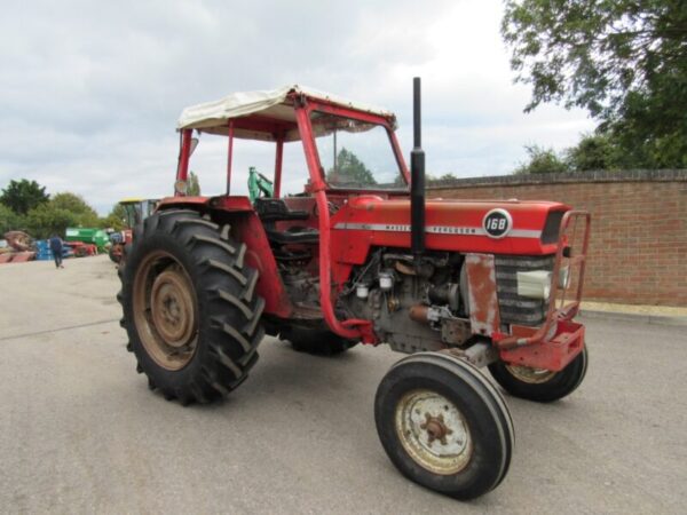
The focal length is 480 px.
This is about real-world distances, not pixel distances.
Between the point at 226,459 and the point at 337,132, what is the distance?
97.2 inches

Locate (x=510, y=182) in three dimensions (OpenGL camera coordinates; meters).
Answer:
(2.72, 1.23, -7.84)

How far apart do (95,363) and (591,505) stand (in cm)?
443

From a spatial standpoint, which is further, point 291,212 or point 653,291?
point 653,291

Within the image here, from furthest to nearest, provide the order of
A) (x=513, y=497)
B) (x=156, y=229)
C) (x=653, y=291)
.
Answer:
(x=653, y=291) > (x=156, y=229) > (x=513, y=497)

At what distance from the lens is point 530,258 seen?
8.77ft

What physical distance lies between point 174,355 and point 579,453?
9.91 feet

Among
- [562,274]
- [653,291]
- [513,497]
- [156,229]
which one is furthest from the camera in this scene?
[653,291]

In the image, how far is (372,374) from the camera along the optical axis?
429cm

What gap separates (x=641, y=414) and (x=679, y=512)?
3.90ft

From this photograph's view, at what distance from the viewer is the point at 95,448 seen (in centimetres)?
302

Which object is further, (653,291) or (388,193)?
(653,291)

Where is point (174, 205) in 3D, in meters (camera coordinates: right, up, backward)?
(-1.47, 0.45, -4.17)

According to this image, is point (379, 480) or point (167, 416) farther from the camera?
point (167, 416)

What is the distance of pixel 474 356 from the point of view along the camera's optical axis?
2.70 meters

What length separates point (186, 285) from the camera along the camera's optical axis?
12.2 feet

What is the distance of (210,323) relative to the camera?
10.9ft

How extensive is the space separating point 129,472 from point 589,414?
3046 millimetres

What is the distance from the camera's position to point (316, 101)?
3.49 meters

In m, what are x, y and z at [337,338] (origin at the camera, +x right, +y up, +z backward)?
(-0.06, -0.79, -4.69)

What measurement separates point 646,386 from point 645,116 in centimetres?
572

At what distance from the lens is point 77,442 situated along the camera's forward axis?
310cm

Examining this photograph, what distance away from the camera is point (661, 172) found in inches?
268
